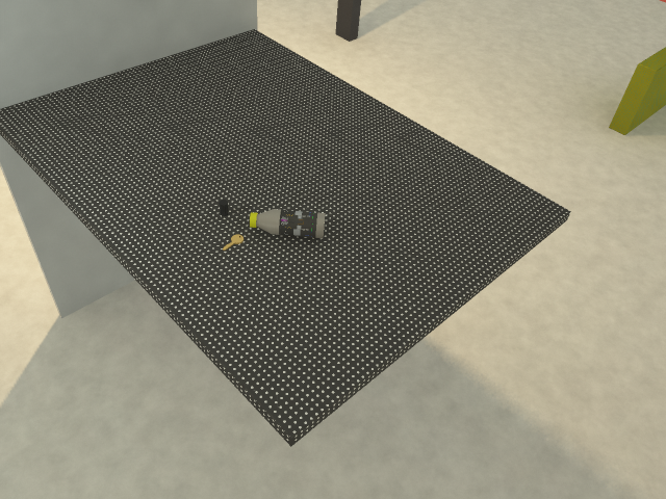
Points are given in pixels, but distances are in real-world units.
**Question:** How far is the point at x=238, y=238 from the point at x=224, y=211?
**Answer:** roughly 0.078 m

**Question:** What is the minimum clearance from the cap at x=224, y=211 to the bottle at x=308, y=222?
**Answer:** roughly 0.058 m

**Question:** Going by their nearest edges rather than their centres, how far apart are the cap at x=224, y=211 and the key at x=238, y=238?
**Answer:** roughly 0.064 m

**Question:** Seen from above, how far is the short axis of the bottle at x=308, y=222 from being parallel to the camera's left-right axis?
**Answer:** roughly 89°

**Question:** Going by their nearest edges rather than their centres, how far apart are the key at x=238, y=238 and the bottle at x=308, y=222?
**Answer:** roughly 0.023 m

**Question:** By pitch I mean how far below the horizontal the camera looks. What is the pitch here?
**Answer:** roughly 44°

